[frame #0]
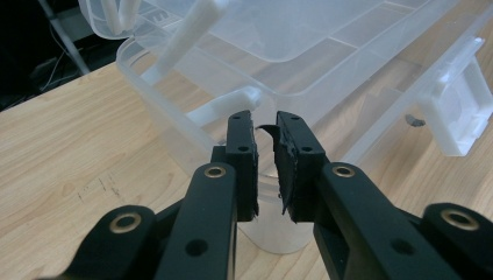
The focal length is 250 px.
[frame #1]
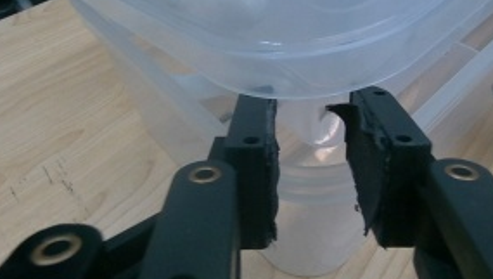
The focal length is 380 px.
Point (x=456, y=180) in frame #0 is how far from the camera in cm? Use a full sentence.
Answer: Point (x=456, y=180) in frame #0 has a depth from the camera of 21.5 cm.
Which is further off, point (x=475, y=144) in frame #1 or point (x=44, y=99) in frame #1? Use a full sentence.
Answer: In terms of distance to the camera, between point (x=475, y=144) in frame #1 and point (x=44, y=99) in frame #1 the larger belongs to point (x=44, y=99) in frame #1.
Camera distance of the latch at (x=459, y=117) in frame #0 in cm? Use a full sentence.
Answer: The photo places the latch at (x=459, y=117) in frame #0 at a depth of 17.9 cm.
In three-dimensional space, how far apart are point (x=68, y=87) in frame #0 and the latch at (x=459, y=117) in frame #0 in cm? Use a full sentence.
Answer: Point (x=68, y=87) in frame #0 and the latch at (x=459, y=117) in frame #0 sit about 44.0 cm from each other.
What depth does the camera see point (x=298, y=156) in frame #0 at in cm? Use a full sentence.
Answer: The photo places point (x=298, y=156) in frame #0 at a depth of 8.2 cm.
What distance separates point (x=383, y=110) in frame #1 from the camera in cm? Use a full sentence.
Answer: Judging by eye, point (x=383, y=110) in frame #1 is 9.2 cm from the camera.
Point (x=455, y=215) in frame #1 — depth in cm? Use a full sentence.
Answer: The photo places point (x=455, y=215) in frame #1 at a depth of 6.1 cm.
